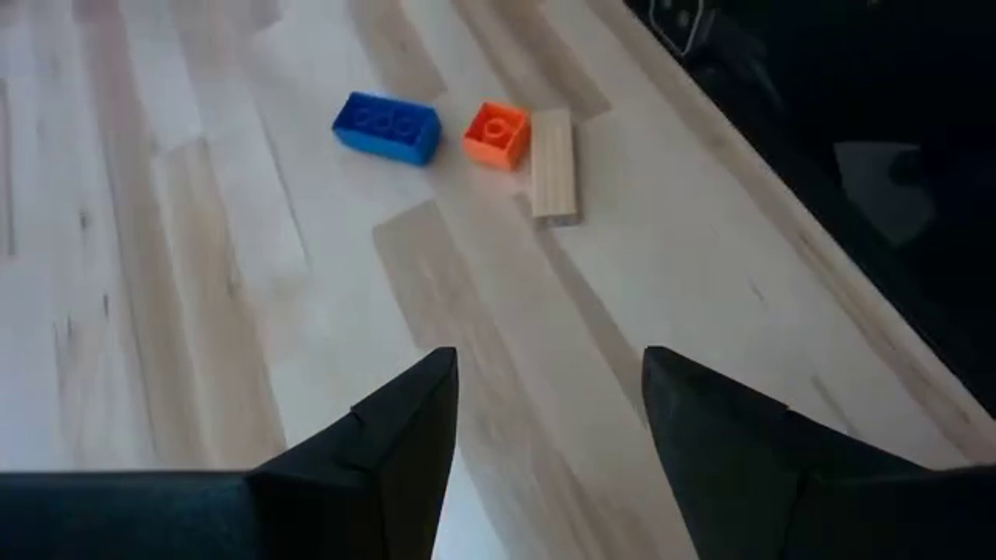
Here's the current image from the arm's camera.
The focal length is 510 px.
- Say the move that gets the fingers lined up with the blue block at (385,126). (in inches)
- left: 3 in, then up: 2 in
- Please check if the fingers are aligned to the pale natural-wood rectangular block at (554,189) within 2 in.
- yep
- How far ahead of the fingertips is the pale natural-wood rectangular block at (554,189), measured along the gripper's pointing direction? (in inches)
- 8 in
